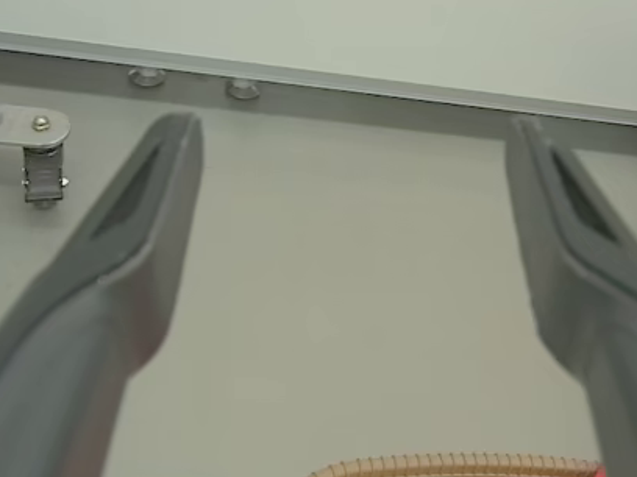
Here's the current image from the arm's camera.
Prompt: Quick one: how much further out is the point at (534,22) than the point at (345,374)?
A. 6 centimetres
B. 9 centimetres
C. 14 centimetres
D. 22 centimetres
Response: C. 14 centimetres

Prompt: Tell me the distance between the point at (331,229) and the point at (345,374).
A. 8 centimetres
B. 22 centimetres
C. 14 centimetres
Response: C. 14 centimetres

Prompt: What's the camera's distance to the point at (286,70)?
A. 272 centimetres
B. 75 centimetres
C. 177 centimetres
D. 116 centimetres
Response: B. 75 centimetres

Prompt: please estimate depth for the point at (189,77)
A. 77 centimetres
B. 45 centimetres
Response: A. 77 centimetres

Prompt: Is the point at (275,97) nearer the camera than the point at (331,229), or is it the reverse?
A. the point at (331,229)
B. the point at (275,97)
Response: A. the point at (331,229)

Prompt: How far from the camera would you say the point at (575,446) is?
A. 230 centimetres
B. 59 centimetres
C. 93 centimetres
D. 146 centimetres
Response: B. 59 centimetres

